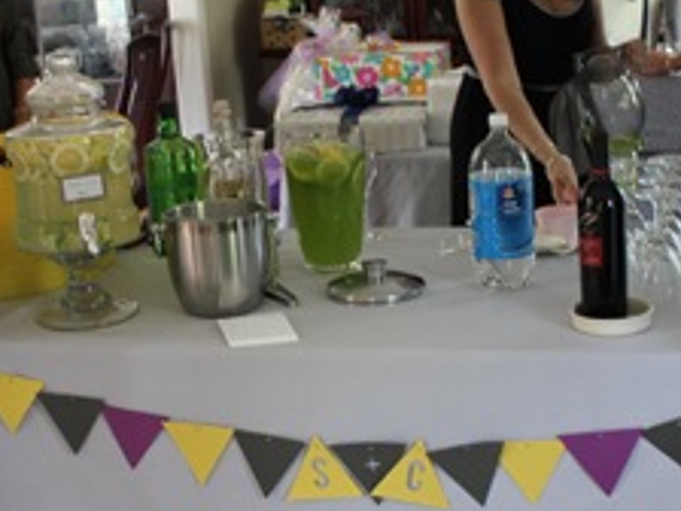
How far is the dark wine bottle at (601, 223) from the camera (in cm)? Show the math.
Edges: (601, 128), (601, 320)
Real size: about 26.7 cm
Apparent size = 320 - 128 = 192 px
Focal length: about 1300 px
Depth = focal length * real size / apparent size = 1300 * 26.7 / 192 = 180.8 cm
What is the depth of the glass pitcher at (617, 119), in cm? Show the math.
Edges: (604, 49), (626, 192)
Real size: about 28.2 cm
Apparent size = sqrt((626 - 604)^2 + (192 - 49)^2) = 145 px
Depth = focal length * real size / apparent size = 1300 * 28.2 / 145 = 252.8 cm
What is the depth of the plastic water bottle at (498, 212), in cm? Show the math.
Edges: (502, 114), (502, 288)
Real size: about 27.0 cm
Apparent size = 288 - 114 = 174 px
Depth = focal length * real size / apparent size = 1300 * 27.0 / 174 = 201.7 cm
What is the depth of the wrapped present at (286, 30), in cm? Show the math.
Edges: (259, 32), (308, 32)
Real size: about 24.1 cm
Apparent size = 308 - 259 = 49 px
Depth = focal length * real size / apparent size = 1300 * 24.1 / 49 = 639.4 cm
